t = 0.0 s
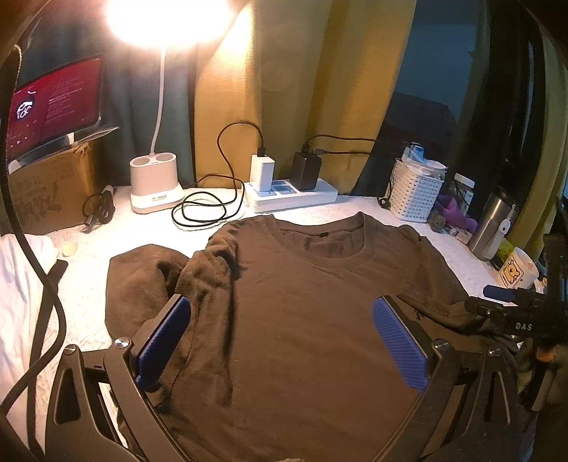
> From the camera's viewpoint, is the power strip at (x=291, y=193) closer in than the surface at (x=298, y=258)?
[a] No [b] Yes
[a]
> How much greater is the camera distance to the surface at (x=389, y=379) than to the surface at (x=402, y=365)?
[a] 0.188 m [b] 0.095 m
[b]
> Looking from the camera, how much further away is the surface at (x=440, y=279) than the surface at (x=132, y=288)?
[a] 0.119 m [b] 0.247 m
[a]
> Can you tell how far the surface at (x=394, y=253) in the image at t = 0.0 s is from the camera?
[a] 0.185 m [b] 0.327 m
[b]
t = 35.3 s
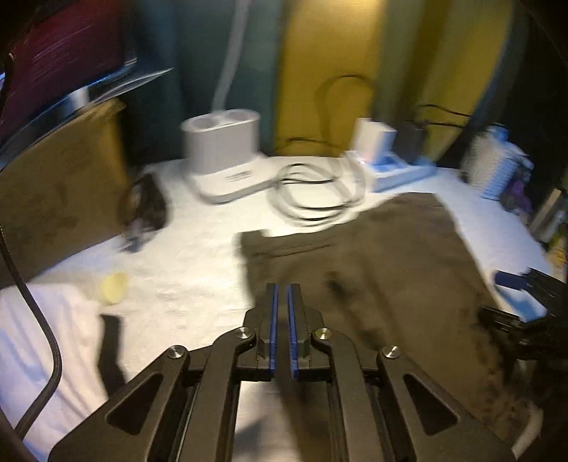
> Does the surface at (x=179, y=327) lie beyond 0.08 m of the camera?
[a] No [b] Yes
[b]
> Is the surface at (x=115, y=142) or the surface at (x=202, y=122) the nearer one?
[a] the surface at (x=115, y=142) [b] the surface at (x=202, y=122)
[a]
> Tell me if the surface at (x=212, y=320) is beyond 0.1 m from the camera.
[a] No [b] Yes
[b]
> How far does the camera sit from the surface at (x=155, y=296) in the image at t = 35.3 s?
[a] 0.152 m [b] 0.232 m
[a]
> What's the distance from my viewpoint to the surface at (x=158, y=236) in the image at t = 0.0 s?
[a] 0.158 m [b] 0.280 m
[b]
